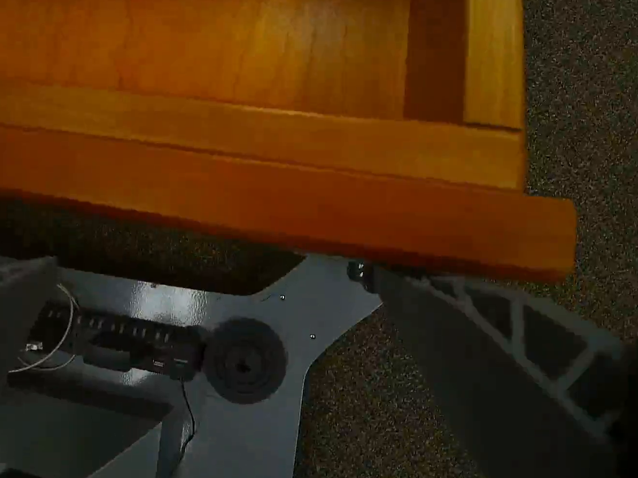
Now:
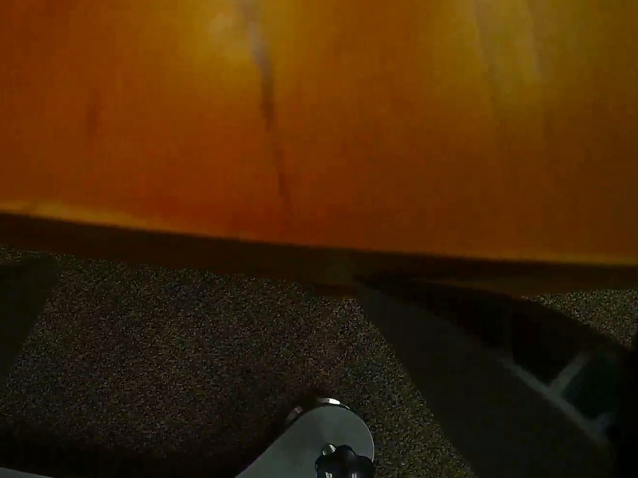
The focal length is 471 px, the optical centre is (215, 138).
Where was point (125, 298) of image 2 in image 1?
hidden
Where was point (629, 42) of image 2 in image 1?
out of view
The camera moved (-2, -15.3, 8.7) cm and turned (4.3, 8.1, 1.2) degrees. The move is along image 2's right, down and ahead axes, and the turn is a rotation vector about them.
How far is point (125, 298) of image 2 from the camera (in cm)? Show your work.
Match in image 1: hidden, so can't triangulate
Estimated depth ≈ 63.5 cm
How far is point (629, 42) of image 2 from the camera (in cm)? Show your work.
Match in image 1: out of view, so can't triangulate
Estimated depth ≈ 6.1 cm
